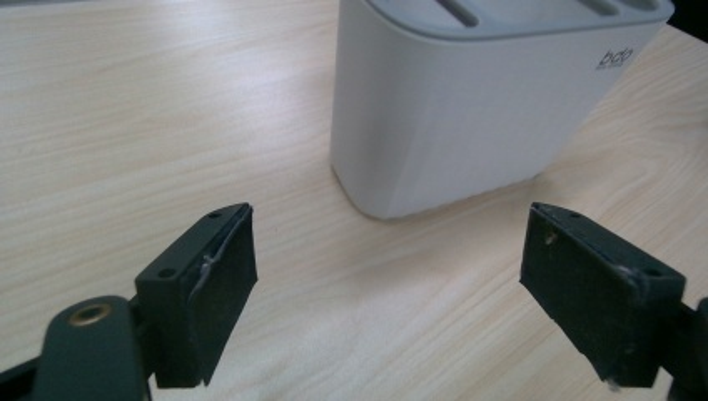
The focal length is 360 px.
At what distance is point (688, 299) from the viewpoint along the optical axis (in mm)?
204

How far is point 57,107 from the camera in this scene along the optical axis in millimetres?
229

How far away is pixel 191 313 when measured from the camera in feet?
0.212

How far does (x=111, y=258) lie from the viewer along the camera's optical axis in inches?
6.80

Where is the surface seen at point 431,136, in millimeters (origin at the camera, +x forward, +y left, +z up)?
(157, -34, 28)

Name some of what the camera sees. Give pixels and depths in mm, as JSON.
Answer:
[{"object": "holder", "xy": [468, 109], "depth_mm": 150}]

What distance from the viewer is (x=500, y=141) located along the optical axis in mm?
183

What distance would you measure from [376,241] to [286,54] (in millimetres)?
192

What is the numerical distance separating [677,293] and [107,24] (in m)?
0.385

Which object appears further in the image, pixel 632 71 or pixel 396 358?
pixel 632 71

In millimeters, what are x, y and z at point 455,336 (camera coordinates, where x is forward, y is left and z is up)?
(173, -48, -65)

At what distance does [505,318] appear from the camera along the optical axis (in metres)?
0.183

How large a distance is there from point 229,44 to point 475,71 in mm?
239

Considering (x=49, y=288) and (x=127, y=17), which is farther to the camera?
(x=127, y=17)

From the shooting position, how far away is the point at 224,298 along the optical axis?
77 millimetres

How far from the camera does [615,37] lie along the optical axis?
0.498ft

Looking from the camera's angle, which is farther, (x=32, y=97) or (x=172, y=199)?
(x=32, y=97)

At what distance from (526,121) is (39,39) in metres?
0.344
